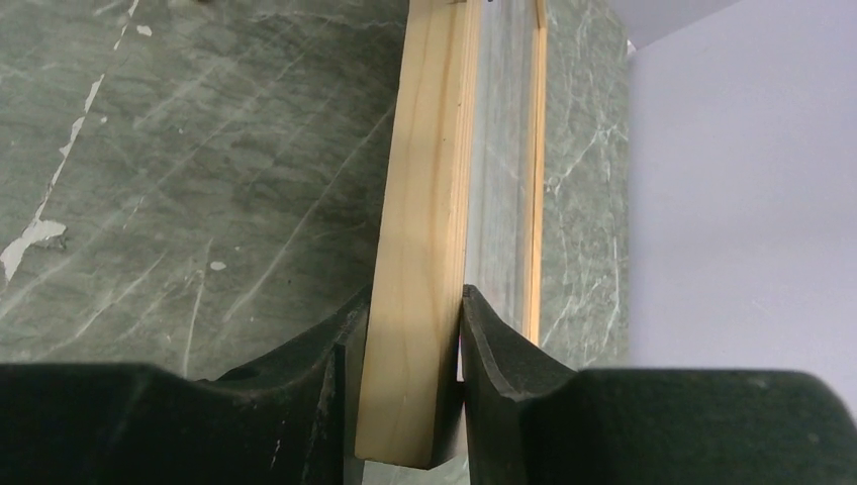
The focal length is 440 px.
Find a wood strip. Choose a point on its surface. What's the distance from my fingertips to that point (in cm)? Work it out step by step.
Where the fingertips would meet: at (419, 295), depth ≈ 14.9 cm
Wood strip: at (411, 337), depth ≈ 11.4 cm
Forward = object depth − fingertip depth = 11.4 − 14.9 = -3.5 cm
Right of the fingertips ≈ -0.1 cm
Down from the fingertips ≈ 0.7 cm
Total distance = √(forward² + right² + down²) = √((-3.5)² + (-0.1)² + 0.7²) = 3.6 cm
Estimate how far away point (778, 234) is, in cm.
53.3
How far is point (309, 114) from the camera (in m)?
0.315
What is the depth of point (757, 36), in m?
0.625
